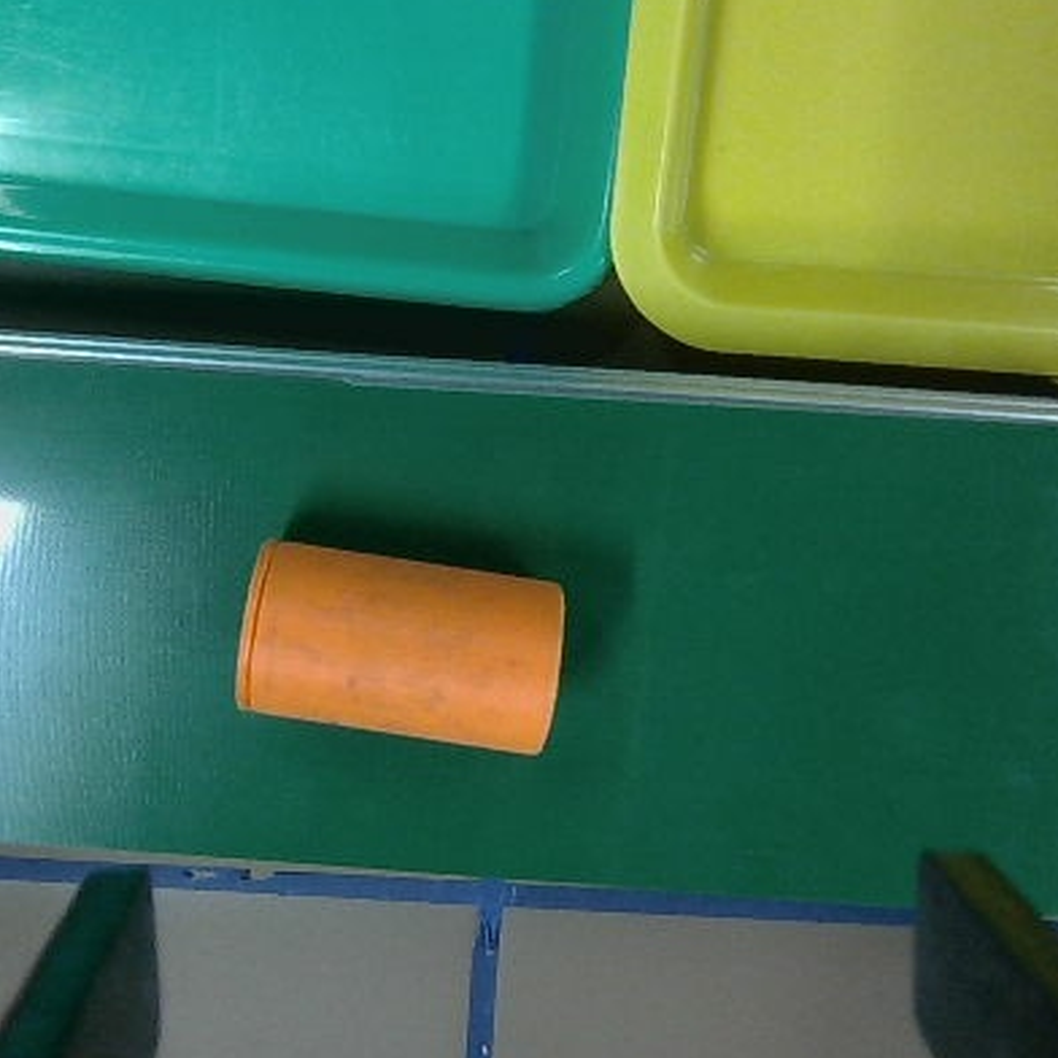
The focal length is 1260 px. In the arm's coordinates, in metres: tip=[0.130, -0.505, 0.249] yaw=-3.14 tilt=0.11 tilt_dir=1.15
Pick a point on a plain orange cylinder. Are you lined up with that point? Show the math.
Plain orange cylinder: pixel (365, 641)
Where the gripper would land: (510, 510)
Offset right in the image ≈ -0.037 m
Offset up in the image ≈ -0.024 m
Image right, in the arm's axes = (cos(yaw), sin(yaw)) = (cos(-3.14), sin(-3.14)) = (-1.000, -0.002)
Image up, in the arm's axes = (-sin(yaw), cos(yaw)) = (0.002, -1.000)
Move = offset right × image right + offset up × image up = -0.037 × (-1.000, -0.002) + (-0.024) × (0.002, -1.000) = (0.037, 0.024) m
New position = tip + move = (0.130, -0.505) + (0.037, 0.024) = (0.167, -0.481) m
Distance to move = √(0.037² + 0.024²) = 0.044 m
Lined up (within 0.02 m)? 0.044 ≥ 0.02, so no
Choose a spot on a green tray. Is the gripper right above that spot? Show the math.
Green tray: pixel (217, 33)
Where the gripper would land: (510, 510)
Offset right in the image ≈ -0.085 m
Offset up in the image ≈ 0.131 m
Image right, in the arm's axes = (cos(yaw), sin(yaw)) = (cos(-3.14), sin(-3.14)) = (-1.000, -0.002)
Image up, in the arm's axes = (-sin(yaw), cos(yaw)) = (0.002, -1.000)
Move = offset right × image right + offset up × image up = -0.085 × (-1.000, -0.002) + 0.131 × (0.002, -1.000) = (0.085, -0.131) m
New position = tip + move = (0.130, -0.505) + (0.085, -0.131) = (0.215, -0.636) m
Distance to move = √(0.085² + (-0.131)²) = 0.156 m
Lined up (within 0.02 m)? 0.156 ≥ 0.02, so no
